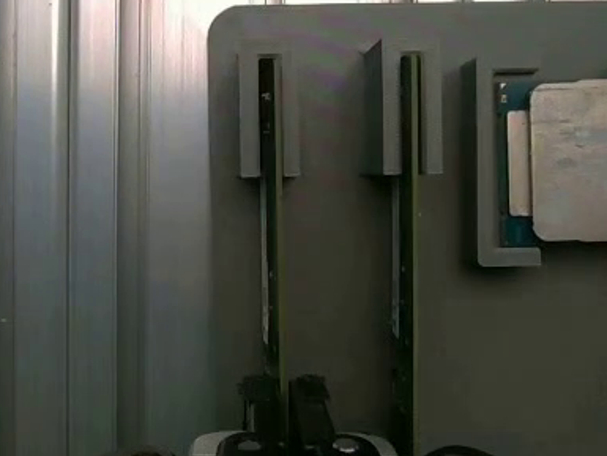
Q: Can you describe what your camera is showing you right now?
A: A grey board with rounded corners lies on a ribbed metal surface. Two thin green circuit boards stand on edge in slotted grey holders, and a chip with a metal lid sits in another holder on the right. The tips of my gripper are at the bottom of the view.
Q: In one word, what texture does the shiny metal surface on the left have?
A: Ribbed
Q: Can you tell how far the spot at pixel [347, 310] is from the camera? [metres] Digits only.
A: 0.185
Q: What is the depth value of the ram seen at [271, 228]? [metres] Digits only.
A: 0.168
Q: What's the camera's distance to the spot at pixel [590, 374]? [metres] Digits only.
A: 0.194
Q: What distance is the spot at pixel [109, 287] from the camera at? [metres] Digits only.
A: 0.185
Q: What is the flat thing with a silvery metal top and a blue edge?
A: It looks like a computer processor chip.
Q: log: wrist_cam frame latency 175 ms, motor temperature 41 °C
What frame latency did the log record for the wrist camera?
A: It was 175 ms.
